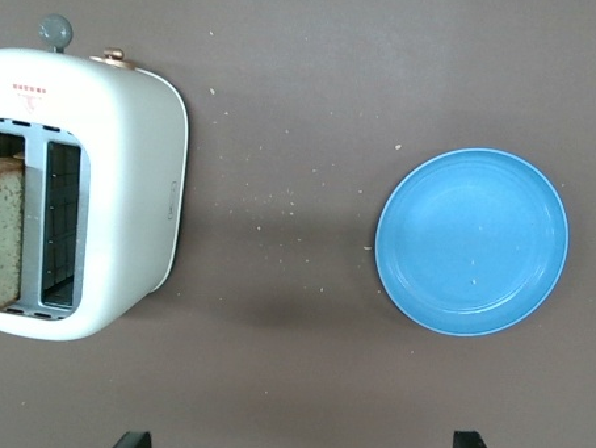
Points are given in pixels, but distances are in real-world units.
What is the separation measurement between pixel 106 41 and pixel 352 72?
0.804ft

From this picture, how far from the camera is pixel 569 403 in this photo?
556mm

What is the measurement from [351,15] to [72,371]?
0.50m

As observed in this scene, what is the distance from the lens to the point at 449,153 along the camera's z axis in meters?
0.49

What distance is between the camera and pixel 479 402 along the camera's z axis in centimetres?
56.5

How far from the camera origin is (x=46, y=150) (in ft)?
1.28

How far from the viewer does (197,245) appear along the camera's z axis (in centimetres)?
55.8

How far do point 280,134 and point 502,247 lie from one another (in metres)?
0.26

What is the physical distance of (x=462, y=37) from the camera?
1.630ft

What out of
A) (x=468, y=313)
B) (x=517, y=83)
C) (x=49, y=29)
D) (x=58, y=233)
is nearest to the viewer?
(x=49, y=29)

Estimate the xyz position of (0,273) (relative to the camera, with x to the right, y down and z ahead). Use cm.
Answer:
(-21.9, 3.7, 38.9)

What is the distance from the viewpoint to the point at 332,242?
1.788 ft

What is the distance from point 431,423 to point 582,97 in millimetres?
392

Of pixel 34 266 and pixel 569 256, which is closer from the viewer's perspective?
pixel 34 266

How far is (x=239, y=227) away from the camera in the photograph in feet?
1.81

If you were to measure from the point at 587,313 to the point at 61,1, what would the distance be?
0.64 meters

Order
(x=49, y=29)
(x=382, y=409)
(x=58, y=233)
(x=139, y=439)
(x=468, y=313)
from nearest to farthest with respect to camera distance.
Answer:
(x=139, y=439), (x=49, y=29), (x=58, y=233), (x=468, y=313), (x=382, y=409)

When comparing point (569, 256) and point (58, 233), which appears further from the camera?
point (569, 256)

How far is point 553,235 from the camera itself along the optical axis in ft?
1.67

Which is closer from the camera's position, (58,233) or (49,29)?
(49,29)

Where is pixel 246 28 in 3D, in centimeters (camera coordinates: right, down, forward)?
(-5.0, -19.1, 51.3)

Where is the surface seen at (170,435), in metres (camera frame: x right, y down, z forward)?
(-0.152, 0.253, 0.606)

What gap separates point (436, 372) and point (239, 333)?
8.99 inches
